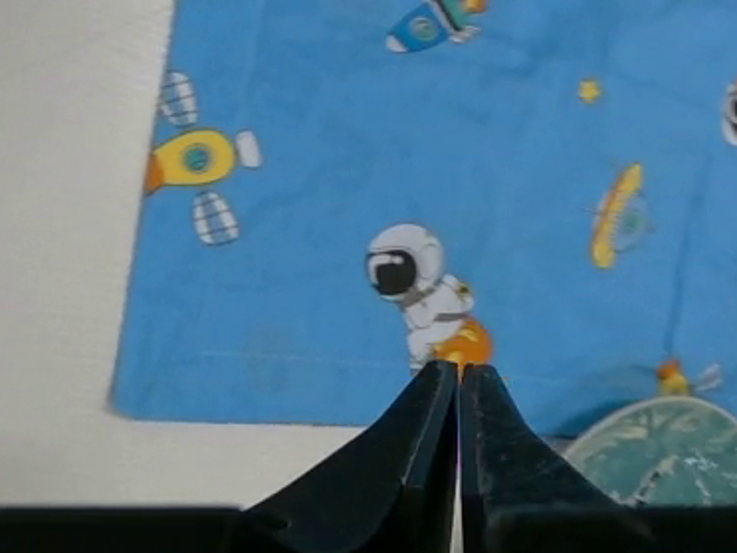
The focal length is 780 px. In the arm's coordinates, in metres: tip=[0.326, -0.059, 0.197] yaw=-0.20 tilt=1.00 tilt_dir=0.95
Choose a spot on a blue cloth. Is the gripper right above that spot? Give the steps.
Blue cloth: pixel (585, 92)
Going straight down, the gripper lands at: (227, 331)
Offset right in the image ≈ 0.178 m
Offset up in the image ≈ 0.115 m
Image right, in the arm's axes = (cos(yaw), sin(yaw)) = (cos(-0.20), sin(-0.20)) = (0.980, -0.199)
Image up, in the arm's axes = (-sin(yaw), cos(yaw)) = (0.199, 0.980)
Move = offset right · image right + offset up · image up = 0.178 · (0.980, -0.199) + 0.115 · (0.199, 0.980) = (0.197, 0.077) m
Goal = tip + move = (0.326, -0.059) + (0.197, 0.077) = (0.523, 0.018) m
Length of the move = √(0.197² + 0.077²) = 0.212 m
Lined up (within 0.02 m)? 0.212 ≥ 0.02, so no
